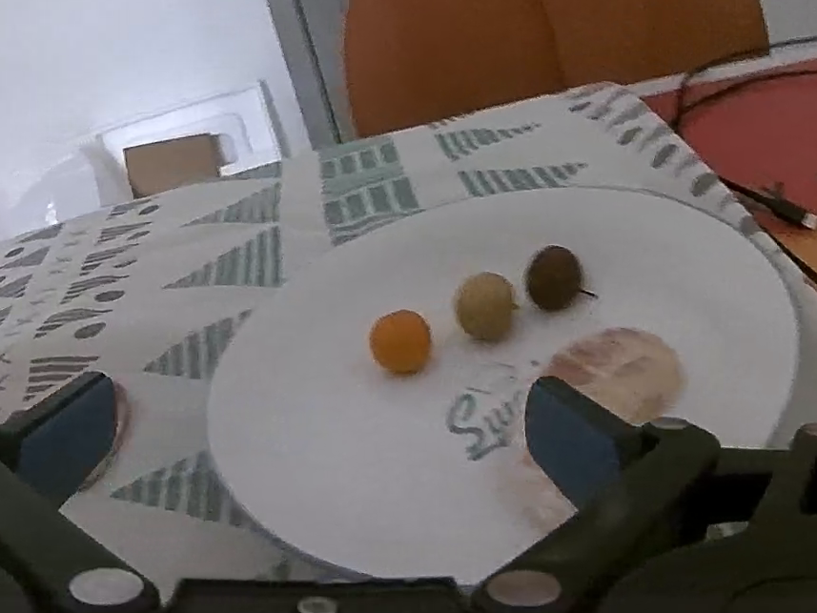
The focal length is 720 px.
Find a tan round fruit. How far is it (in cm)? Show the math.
Pixel: (486, 305)
Opposite edges: (486, 273), (486, 342)
Size in the image = 342 − 273 = 69 px
Actual size ≈ 2.8 cm
Distance = focal length × actual size ÷ size in the image = 720 × 2.8 ÷ 69 = 29.2 cm
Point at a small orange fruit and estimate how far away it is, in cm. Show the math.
Pixel: (399, 340)
Opposite edges: (399, 310), (399, 377)
Size in the image = 377 − 310 = 67 px
Actual size ≈ 2.6 cm
Distance = focal length × actual size ÷ size in the image = 720 × 2.6 ÷ 67 = 27.9 cm
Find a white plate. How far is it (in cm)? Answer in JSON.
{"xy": [676, 250], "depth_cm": 25.1}
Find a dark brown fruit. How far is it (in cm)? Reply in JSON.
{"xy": [554, 277], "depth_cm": 27.7}
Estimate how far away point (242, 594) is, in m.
0.06
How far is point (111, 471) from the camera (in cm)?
27.8
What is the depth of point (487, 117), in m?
0.52
